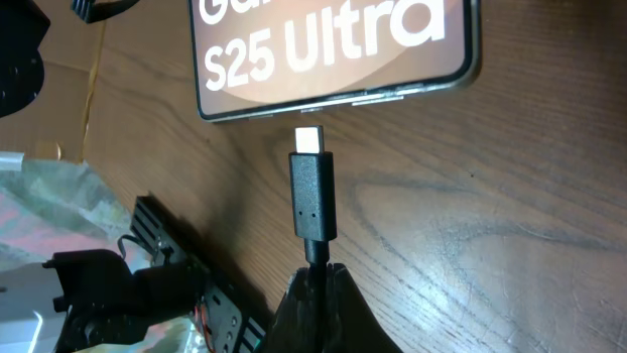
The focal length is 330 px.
depth separation pixel <356, 242> to pixel <163, 164>:
21.3cm
pixel <389, 168> vs pixel <143, 265> nearer camera:
pixel <389, 168>
range to pixel <211, 236>:
41.3cm
pixel <559, 274> camera range:
19.5cm
direct distance pixel <24, 310>–pixel <356, 242>:
27.1cm
pixel <24, 310> depth (from camera):
25.5cm
